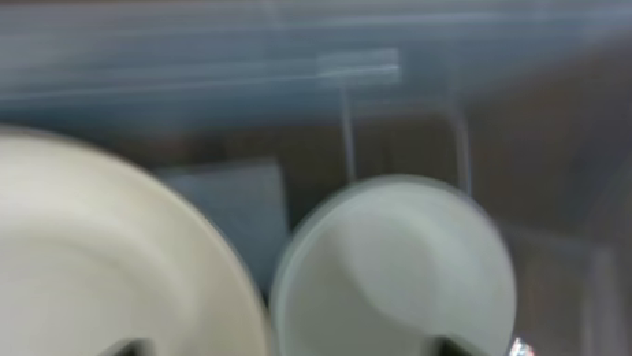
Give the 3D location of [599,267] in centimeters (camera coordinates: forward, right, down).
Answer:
(31.6, 19.9, 6.3)

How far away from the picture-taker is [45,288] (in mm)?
200

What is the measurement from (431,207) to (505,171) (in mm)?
100

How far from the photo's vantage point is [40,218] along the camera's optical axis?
189 mm

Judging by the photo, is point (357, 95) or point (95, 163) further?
point (357, 95)

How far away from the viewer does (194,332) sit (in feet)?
0.69

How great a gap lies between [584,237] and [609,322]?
0.07 metres

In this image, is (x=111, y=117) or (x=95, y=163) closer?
(x=95, y=163)

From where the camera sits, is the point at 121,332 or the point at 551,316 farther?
the point at 551,316

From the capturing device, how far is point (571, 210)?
309 mm

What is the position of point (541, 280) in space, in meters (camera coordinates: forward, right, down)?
(0.303, 0.152, 0.069)

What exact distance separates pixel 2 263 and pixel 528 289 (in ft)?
1.01

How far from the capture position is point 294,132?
0.840 feet

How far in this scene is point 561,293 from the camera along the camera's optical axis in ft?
1.01

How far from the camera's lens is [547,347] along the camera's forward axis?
304 millimetres

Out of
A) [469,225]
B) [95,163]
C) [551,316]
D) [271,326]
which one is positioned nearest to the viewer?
[95,163]

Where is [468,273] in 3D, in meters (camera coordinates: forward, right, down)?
(0.231, 0.079, 0.049)

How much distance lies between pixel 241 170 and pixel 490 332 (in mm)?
155

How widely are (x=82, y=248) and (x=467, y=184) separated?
22.5 cm

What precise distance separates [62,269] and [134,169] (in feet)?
0.25

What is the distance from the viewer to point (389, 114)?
27.1cm

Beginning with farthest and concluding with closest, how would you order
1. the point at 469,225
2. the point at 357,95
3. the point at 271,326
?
the point at 357,95, the point at 469,225, the point at 271,326

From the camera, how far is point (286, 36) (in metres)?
0.15
